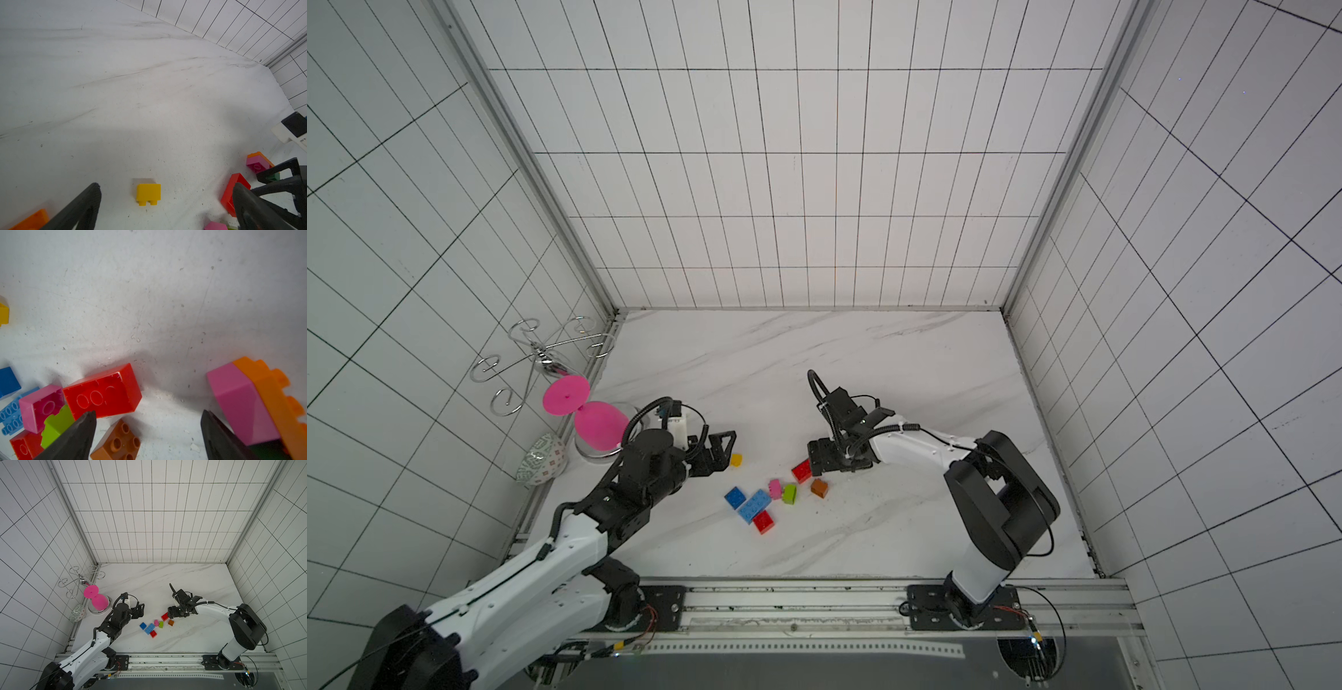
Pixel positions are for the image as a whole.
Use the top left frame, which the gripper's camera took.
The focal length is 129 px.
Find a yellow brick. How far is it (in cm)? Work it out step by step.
Position in the image: (148, 193)
Edges: (136, 194), (161, 194)
Size in pixels = 161 - 136 = 25 px
Actual size ≈ 3.4 cm
Depth = focal length × actual size / size in pixels = 129 × 3.4 / 25 = 17.5 cm
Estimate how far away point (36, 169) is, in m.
0.15
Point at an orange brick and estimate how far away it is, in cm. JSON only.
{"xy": [33, 220], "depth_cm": 12.5}
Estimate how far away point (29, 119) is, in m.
0.17
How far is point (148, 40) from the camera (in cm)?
34.8
